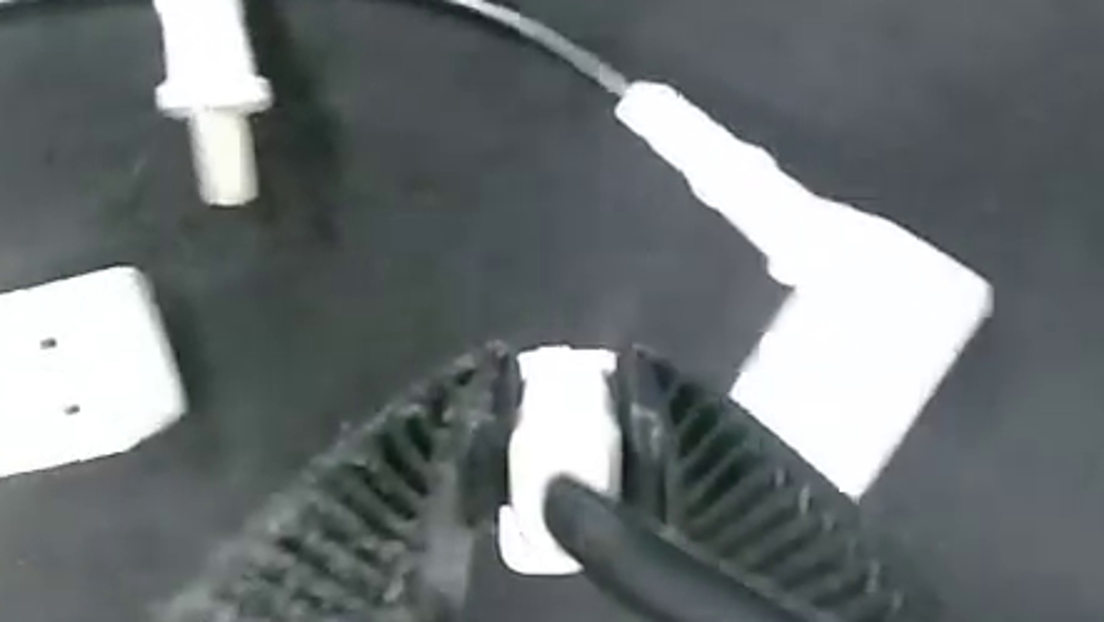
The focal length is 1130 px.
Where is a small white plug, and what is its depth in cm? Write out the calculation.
Position in the image: (565, 430)
Opposite edges: (508, 455), (619, 469)
Apparent size = √((619 − 508)² + (469 − 455)²) = 112 px
Actual size ≈ 1.2 cm
Distance from the camera = focal length × actual size / apparent size = 1130 × 1.2 / 112 = 12.1 cm
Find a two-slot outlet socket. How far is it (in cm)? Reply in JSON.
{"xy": [13, 380], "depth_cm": 19.6}
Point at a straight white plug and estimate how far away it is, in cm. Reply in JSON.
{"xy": [191, 31], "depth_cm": 18.0}
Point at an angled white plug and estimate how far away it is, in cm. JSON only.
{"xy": [852, 328], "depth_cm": 16.8}
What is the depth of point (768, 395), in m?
0.17
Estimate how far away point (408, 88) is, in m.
0.20
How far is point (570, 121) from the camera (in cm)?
19.3
